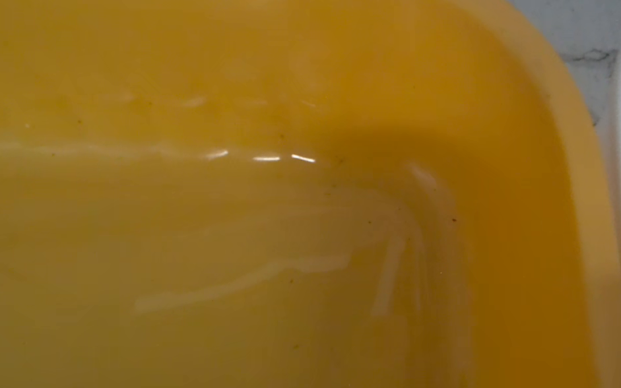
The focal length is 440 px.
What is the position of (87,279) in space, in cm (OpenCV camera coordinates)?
(-6.4, 2.4, 15.6)

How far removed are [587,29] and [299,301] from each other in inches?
5.54

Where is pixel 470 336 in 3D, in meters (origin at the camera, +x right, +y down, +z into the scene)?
(0.050, 0.042, 0.129)

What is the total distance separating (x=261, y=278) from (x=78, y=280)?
2.10 inches

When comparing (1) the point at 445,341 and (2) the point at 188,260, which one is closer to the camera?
(1) the point at 445,341

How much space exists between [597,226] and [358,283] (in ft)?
0.275

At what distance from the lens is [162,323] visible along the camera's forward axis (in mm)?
150

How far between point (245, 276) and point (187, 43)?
6.5 centimetres

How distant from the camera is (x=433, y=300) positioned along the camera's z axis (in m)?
0.136

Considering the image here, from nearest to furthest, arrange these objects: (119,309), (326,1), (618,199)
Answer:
(618,199) < (326,1) < (119,309)

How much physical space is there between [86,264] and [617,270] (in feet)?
0.489

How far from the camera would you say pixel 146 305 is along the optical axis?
152 millimetres

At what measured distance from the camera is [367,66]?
0.118 m

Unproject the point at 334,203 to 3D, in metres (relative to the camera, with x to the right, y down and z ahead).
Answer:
(0.010, 0.003, 0.150)

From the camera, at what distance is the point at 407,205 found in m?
0.145

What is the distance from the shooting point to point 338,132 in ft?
0.476

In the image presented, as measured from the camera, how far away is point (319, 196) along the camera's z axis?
15.1 centimetres

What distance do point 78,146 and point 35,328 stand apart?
2.06 inches

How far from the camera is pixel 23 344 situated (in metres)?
0.155

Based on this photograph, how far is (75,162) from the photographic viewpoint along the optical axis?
165mm

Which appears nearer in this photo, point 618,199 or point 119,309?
point 618,199

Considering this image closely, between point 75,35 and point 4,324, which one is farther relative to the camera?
point 4,324

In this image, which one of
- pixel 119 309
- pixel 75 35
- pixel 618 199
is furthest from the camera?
pixel 119 309
